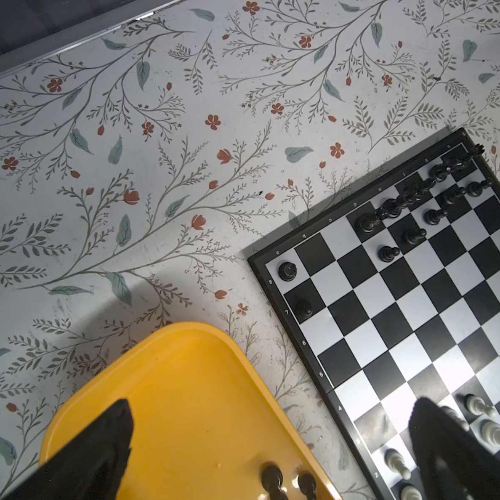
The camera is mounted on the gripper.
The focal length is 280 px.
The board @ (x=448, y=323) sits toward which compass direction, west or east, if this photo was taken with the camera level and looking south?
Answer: West.
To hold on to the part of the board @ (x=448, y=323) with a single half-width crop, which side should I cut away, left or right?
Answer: Left.
